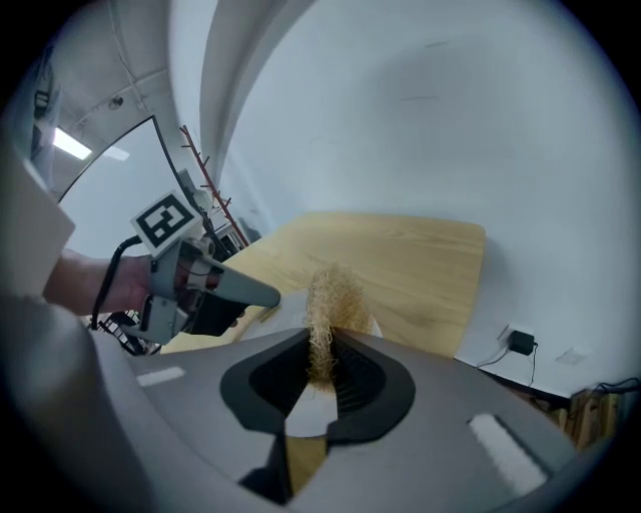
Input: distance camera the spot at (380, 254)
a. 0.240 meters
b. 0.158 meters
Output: a.
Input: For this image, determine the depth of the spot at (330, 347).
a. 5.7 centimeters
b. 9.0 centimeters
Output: b.
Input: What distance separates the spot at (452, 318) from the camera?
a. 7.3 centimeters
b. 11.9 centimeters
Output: b.
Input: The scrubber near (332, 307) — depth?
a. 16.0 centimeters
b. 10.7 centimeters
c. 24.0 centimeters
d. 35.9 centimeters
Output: b.
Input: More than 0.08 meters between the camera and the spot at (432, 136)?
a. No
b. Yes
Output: b.
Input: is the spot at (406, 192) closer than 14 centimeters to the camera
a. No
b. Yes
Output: a.
